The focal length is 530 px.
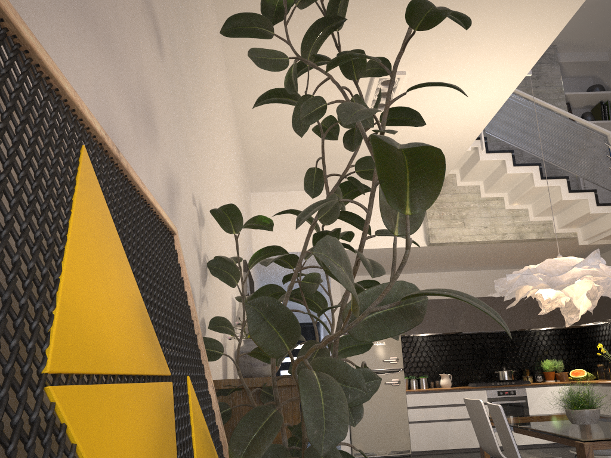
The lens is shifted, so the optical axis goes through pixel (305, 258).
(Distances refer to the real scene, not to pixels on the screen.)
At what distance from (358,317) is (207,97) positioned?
2.19 meters

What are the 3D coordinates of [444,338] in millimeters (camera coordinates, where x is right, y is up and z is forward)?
(2216, -1285, 8440)

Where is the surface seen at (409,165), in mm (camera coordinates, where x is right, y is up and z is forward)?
(183, 164, 933)

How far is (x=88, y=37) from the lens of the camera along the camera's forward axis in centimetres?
106

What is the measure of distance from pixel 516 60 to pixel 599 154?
8.10 feet

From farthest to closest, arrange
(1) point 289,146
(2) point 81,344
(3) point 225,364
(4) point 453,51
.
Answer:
(1) point 289,146 → (4) point 453,51 → (3) point 225,364 → (2) point 81,344

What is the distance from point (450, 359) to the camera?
8369 millimetres

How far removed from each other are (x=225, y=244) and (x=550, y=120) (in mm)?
4485

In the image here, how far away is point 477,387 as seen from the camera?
303 inches

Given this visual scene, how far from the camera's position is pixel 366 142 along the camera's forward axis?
1.52 m

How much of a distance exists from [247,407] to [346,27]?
9.04ft

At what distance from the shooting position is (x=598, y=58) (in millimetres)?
7525

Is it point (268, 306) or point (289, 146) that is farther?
point (289, 146)

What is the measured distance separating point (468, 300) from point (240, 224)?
1678 mm

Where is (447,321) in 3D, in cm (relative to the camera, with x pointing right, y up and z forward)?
(220, -97, 816)

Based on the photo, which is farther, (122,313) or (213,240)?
(213,240)

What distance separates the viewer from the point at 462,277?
8.68m

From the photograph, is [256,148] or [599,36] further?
[599,36]

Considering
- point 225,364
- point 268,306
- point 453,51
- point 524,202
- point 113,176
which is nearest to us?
point 113,176

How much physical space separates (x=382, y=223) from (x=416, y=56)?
298 centimetres

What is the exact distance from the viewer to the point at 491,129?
604 centimetres

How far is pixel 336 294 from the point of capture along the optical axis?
7.91 m

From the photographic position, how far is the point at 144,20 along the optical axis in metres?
1.53
